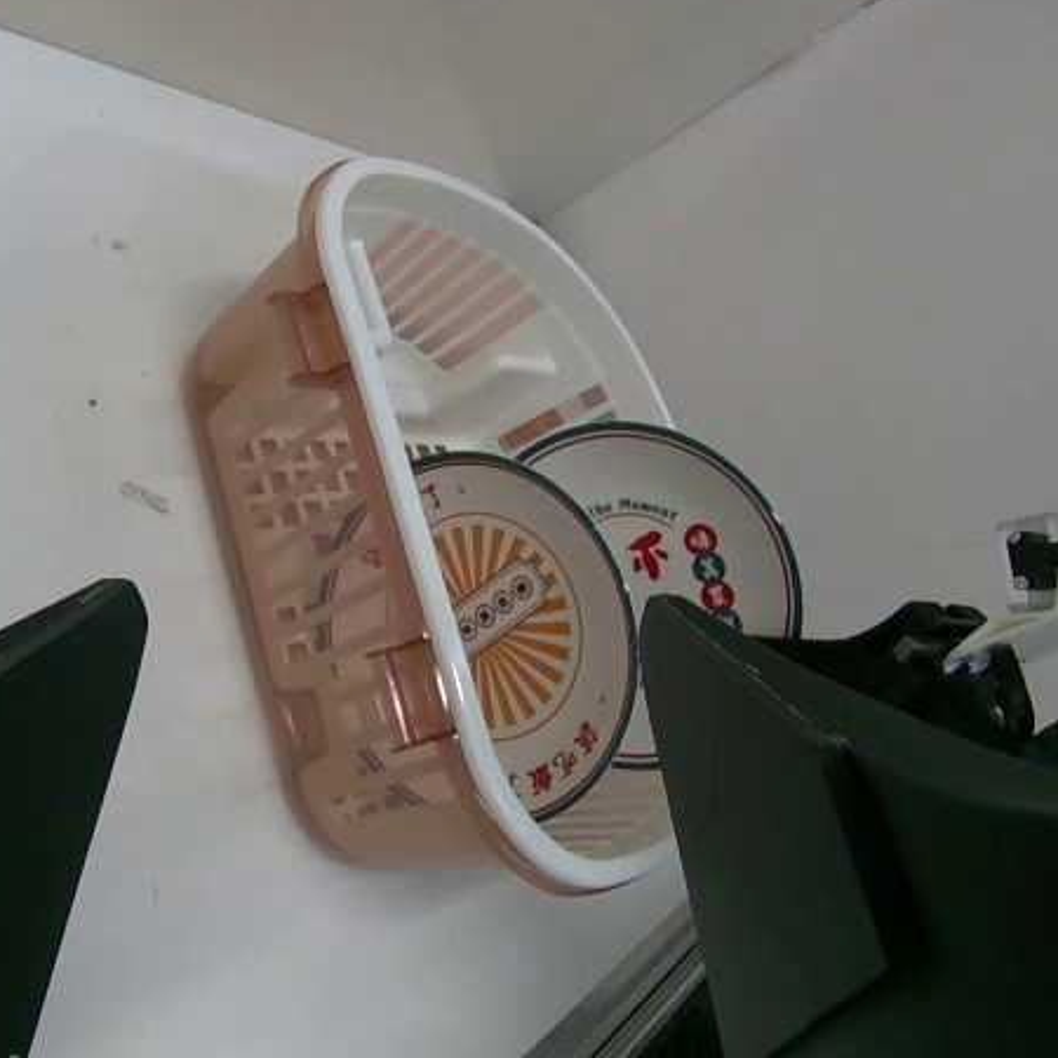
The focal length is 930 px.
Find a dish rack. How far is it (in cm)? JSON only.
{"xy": [419, 323], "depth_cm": 68.1}
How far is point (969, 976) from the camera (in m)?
0.062
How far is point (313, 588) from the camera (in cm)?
47.9
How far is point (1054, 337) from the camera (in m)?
0.764
